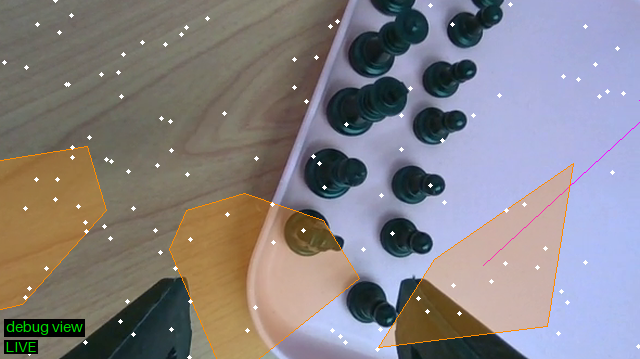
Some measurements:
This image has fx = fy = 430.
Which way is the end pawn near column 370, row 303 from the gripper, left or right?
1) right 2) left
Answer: 1
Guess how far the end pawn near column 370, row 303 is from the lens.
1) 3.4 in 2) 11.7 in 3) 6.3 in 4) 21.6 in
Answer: 3
